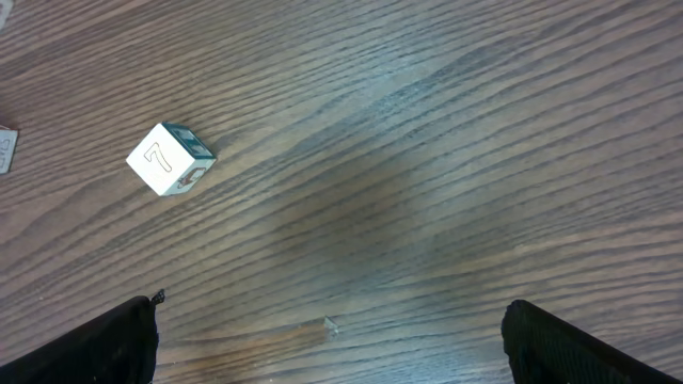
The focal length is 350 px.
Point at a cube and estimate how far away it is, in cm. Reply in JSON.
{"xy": [172, 159], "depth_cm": 18.9}
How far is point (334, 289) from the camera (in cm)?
21.9
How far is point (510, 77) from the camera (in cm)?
19.7
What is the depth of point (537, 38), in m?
0.19
